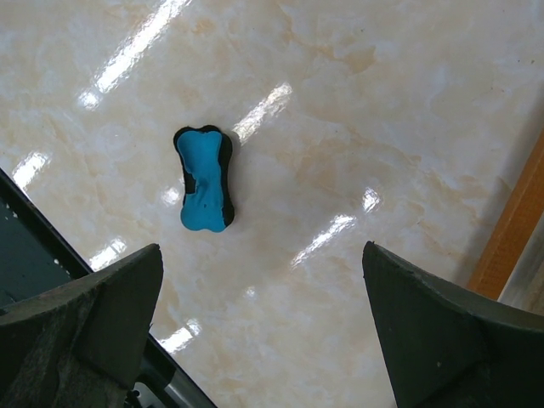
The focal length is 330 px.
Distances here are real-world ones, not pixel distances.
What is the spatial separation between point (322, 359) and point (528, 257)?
17.2cm

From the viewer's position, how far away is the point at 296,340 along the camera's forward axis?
281mm

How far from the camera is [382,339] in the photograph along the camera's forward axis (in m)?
0.12

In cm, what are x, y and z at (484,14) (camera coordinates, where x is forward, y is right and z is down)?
(20.9, 13.5, -12.2)

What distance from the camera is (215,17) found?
231 mm

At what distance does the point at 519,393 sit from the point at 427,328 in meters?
0.03

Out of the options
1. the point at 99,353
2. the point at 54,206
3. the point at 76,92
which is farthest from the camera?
the point at 54,206

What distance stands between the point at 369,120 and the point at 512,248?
126mm

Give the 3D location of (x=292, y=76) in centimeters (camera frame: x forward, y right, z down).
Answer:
(23.3, 1.5, -9.2)

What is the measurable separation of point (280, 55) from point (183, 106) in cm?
8.0

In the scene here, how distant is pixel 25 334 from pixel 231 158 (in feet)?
0.65

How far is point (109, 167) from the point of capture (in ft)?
0.88

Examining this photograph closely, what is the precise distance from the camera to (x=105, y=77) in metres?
0.25

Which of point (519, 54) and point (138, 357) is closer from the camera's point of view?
point (138, 357)

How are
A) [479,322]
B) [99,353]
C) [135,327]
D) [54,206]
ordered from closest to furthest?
[479,322]
[99,353]
[135,327]
[54,206]

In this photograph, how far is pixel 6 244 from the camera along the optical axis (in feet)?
0.97

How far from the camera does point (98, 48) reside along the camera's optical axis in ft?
0.81

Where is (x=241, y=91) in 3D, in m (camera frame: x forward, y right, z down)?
(0.240, -0.022, -0.083)

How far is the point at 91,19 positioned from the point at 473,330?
297mm

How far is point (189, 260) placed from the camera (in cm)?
27.8

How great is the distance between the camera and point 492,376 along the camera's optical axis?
64 millimetres

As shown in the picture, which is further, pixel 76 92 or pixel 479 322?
pixel 76 92

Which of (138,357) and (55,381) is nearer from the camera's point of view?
(55,381)
